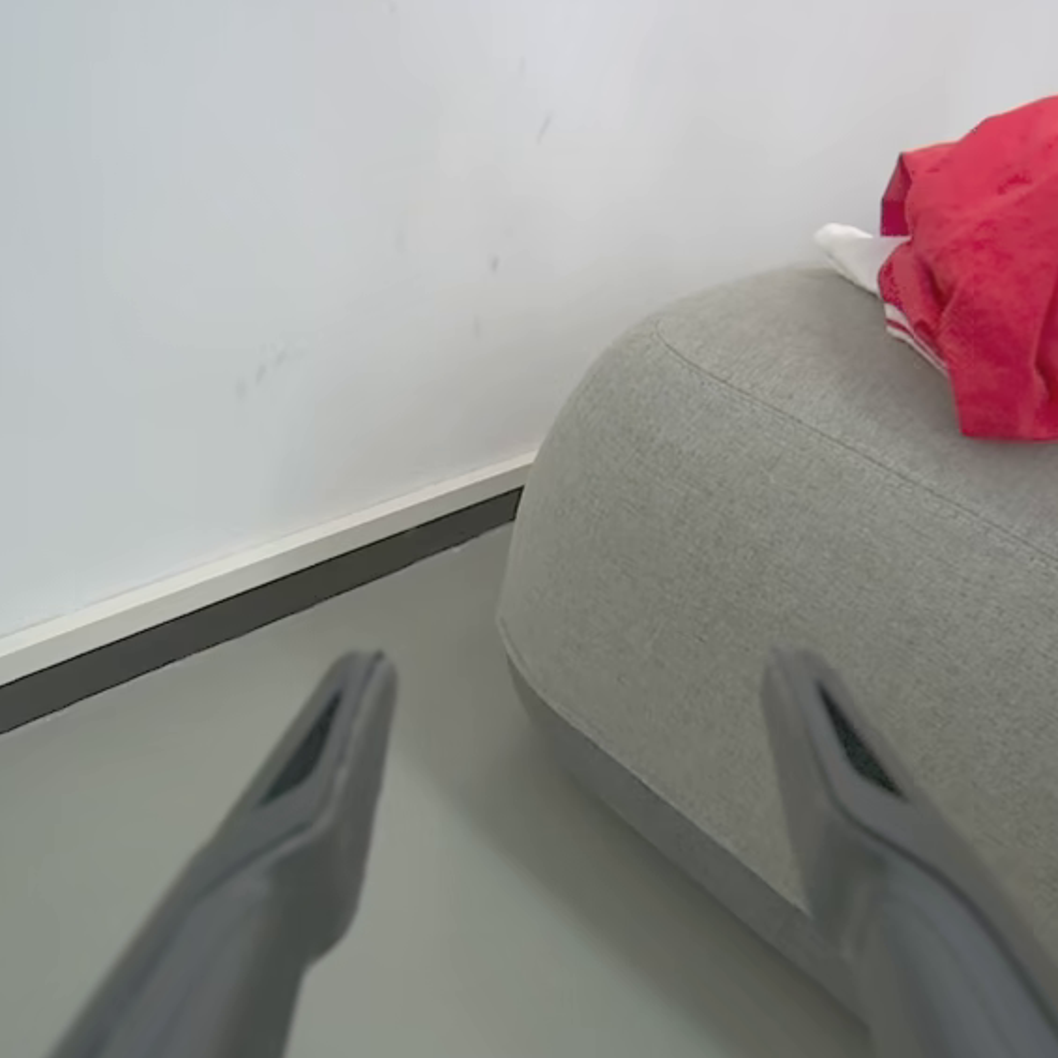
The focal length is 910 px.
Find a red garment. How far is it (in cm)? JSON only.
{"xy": [1025, 279], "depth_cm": 36.1}
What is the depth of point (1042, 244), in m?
0.36
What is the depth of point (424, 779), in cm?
61.8
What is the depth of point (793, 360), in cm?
43.5
